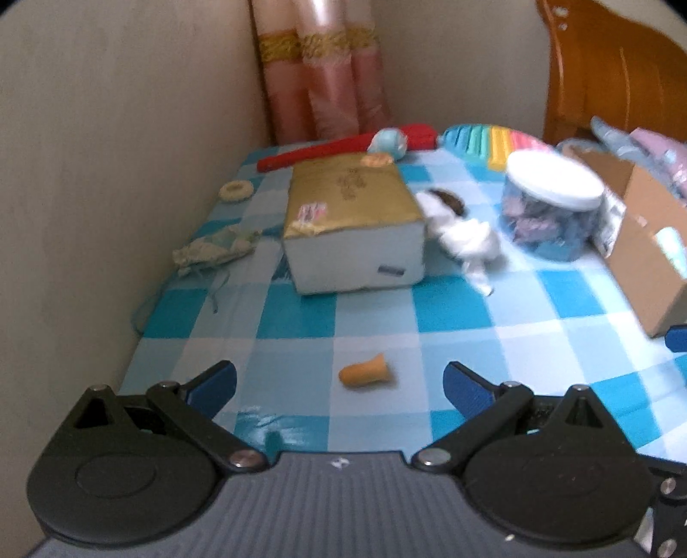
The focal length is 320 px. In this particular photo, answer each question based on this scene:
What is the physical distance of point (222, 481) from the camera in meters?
0.051

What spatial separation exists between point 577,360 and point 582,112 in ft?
3.666

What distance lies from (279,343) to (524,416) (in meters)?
0.162

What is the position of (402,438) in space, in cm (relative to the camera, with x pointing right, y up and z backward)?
(3.3, -8.0, -15.3)

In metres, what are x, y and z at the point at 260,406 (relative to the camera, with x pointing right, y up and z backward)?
(-0.046, -0.070, -0.174)

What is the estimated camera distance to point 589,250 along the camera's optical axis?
0.798 feet

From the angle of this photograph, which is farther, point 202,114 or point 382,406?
point 202,114

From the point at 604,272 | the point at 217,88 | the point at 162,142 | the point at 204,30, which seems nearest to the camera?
the point at 604,272

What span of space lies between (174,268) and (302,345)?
169 mm

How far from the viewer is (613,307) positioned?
0.628 ft

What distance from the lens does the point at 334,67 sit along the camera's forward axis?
1.493 feet

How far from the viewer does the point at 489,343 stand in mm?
189

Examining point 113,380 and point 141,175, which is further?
point 141,175

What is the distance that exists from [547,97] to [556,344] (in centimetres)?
115.2

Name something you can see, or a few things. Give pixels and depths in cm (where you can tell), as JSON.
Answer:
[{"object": "cardboard box", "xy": [644, 241]}, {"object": "blue ball", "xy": [389, 142], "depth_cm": 38.3}, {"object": "red bat", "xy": [344, 148]}, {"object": "rainbow pop mat", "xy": [494, 142], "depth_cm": 43.6}, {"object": "beige cloth pouch", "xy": [213, 251], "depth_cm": 26.2}, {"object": "cream ring", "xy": [235, 190]}]

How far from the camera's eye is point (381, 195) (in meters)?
0.218

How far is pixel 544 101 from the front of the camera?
901 mm

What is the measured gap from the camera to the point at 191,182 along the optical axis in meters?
0.316
